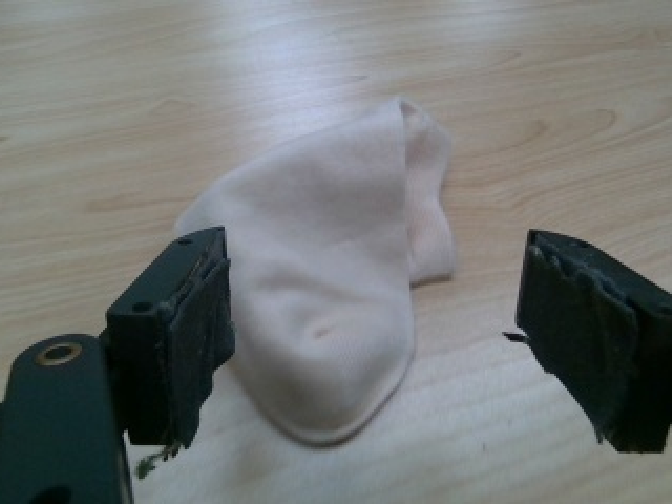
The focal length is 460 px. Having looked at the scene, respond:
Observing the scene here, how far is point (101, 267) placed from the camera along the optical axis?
6.47 inches

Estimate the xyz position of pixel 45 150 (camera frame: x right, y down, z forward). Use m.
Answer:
(-0.129, -0.045, 0.199)

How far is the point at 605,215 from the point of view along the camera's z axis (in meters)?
0.20

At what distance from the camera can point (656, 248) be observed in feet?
0.61

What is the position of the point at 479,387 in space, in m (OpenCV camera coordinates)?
(0.046, 0.043, 0.146)

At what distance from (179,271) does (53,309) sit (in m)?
0.10

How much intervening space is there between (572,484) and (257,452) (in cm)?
9.1

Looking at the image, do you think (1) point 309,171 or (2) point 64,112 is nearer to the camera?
(1) point 309,171

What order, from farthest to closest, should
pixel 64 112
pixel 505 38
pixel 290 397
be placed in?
pixel 505 38
pixel 64 112
pixel 290 397

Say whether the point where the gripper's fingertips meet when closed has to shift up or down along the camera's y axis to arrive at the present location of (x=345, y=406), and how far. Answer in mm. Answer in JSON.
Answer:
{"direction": "down", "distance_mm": 45}

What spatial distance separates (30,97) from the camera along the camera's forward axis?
0.22 m

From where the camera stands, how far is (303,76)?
9.60 inches

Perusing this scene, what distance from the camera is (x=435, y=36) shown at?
0.907ft

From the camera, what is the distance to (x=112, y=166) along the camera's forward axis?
0.640 feet

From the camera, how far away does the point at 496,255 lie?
17.9cm

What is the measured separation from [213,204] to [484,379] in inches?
4.33

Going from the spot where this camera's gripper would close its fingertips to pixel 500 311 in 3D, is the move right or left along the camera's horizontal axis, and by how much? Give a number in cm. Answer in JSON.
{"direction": "right", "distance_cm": 5.0}

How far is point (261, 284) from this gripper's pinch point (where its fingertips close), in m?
0.05

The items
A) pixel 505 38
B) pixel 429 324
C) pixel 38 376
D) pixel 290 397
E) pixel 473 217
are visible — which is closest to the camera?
pixel 38 376

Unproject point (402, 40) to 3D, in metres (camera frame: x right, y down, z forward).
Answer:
(0.039, -0.126, 0.271)

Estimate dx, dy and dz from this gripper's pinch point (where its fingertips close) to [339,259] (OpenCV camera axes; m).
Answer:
(-0.007, 0.001, 0.053)

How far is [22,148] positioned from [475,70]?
0.762ft

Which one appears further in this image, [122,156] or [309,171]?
[122,156]

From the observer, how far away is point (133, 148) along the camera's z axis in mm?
203

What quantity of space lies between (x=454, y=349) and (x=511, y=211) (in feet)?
0.24

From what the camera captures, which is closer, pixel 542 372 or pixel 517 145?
pixel 542 372
